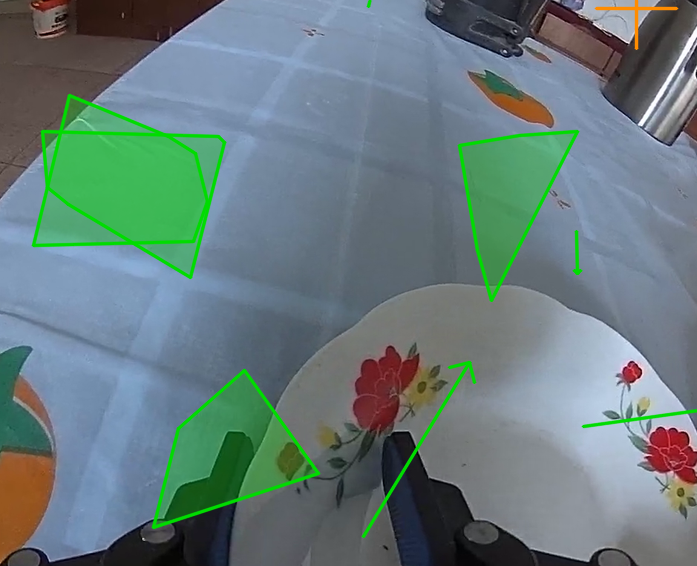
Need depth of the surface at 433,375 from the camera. ~134 millimetres.
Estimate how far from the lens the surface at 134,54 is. ~1959 millimetres.
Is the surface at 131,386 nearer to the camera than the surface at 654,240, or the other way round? The surface at 131,386.
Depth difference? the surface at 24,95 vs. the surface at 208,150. ~1346 millimetres.
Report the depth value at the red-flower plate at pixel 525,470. ~136 millimetres.
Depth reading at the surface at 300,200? ~199 millimetres.
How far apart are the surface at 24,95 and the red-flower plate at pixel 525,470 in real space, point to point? ~2269 millimetres.
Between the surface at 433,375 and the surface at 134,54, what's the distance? ~2461 millimetres.
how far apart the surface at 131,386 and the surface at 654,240 ~348 millimetres.
